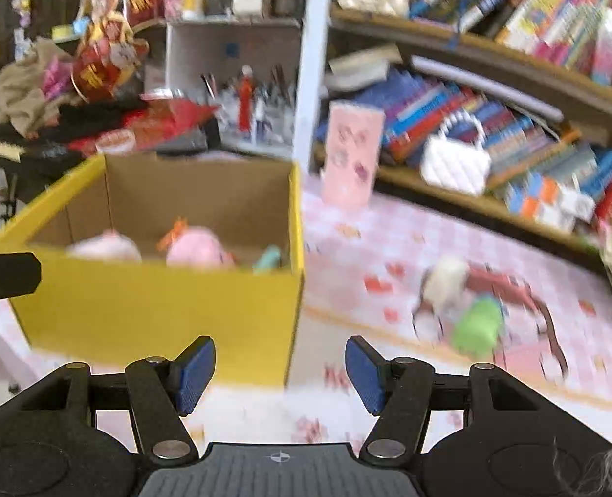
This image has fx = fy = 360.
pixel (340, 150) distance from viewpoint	21.7 inches
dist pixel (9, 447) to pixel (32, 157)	29.5 inches
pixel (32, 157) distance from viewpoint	22.1 inches
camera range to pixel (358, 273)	17.2 inches
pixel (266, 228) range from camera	17.0 inches
